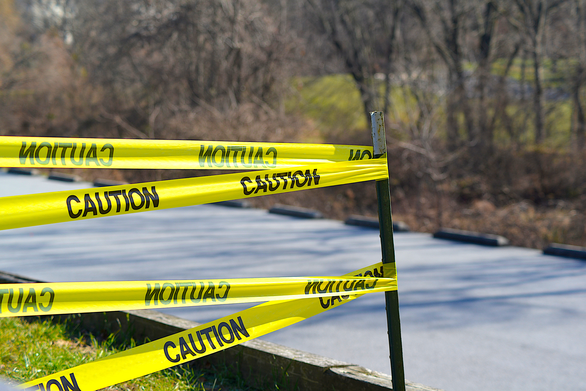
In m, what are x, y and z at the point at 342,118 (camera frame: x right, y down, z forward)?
(2.19, -3.40, 20.30)

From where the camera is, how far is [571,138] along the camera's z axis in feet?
44.7

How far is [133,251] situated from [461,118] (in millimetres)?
11440

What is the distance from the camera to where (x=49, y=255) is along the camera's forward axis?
6.53m

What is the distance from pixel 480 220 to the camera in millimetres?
9961

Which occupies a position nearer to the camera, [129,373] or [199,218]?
[129,373]

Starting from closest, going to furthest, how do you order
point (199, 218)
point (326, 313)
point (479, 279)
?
point (326, 313), point (479, 279), point (199, 218)

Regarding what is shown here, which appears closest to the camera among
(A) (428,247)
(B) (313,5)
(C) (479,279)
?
(C) (479,279)

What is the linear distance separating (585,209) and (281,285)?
10.5 m

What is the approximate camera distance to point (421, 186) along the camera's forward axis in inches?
503

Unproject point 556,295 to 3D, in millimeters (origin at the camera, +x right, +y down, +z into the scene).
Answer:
(2843, 1083, 4938)

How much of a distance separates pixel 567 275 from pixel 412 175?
26.7 ft

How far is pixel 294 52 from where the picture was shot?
17344 millimetres

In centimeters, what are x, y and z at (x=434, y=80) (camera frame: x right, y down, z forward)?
(404, -330, 1312)

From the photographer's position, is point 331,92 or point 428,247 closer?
point 428,247

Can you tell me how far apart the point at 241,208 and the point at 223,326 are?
7.91m

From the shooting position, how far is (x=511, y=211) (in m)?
10.7

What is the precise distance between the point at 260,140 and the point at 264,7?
7.15 m

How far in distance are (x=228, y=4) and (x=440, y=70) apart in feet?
25.4

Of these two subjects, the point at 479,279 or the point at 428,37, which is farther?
the point at 428,37

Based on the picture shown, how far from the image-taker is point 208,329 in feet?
7.35

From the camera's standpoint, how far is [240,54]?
16266mm

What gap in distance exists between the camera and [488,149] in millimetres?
13852
